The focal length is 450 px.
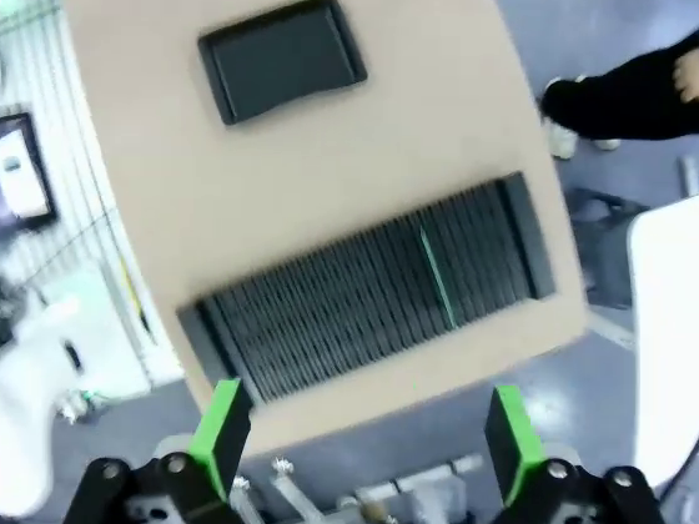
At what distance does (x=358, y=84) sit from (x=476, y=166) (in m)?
0.193

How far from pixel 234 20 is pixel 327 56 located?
141mm

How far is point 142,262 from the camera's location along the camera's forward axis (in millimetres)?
570

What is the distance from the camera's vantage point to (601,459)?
1745 mm

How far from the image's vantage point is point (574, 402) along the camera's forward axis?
5.451ft

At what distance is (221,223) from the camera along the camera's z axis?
0.572 metres

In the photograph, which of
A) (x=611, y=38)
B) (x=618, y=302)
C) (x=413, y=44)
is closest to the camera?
(x=413, y=44)

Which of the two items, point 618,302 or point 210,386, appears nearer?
point 210,386

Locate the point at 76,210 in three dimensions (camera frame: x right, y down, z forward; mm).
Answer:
(-479, -92, 680)

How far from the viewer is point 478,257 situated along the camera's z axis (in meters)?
0.580

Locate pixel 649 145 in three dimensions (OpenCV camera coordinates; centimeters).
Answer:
(123.5, -48.8, 150.4)

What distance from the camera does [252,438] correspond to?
2.039 ft

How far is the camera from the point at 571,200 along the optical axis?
1500mm

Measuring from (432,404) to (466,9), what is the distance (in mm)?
1401

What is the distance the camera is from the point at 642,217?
62.3 cm

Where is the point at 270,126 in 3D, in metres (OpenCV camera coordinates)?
(-0.104, -0.176, 0.558)

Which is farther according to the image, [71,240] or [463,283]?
[71,240]

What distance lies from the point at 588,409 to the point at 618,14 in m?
1.701

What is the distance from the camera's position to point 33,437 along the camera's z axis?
0.427 m

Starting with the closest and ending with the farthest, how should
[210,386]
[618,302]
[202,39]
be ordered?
[202,39] → [210,386] → [618,302]

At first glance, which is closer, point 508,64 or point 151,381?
point 508,64

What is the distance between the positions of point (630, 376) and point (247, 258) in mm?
1833

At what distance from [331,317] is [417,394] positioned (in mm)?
181
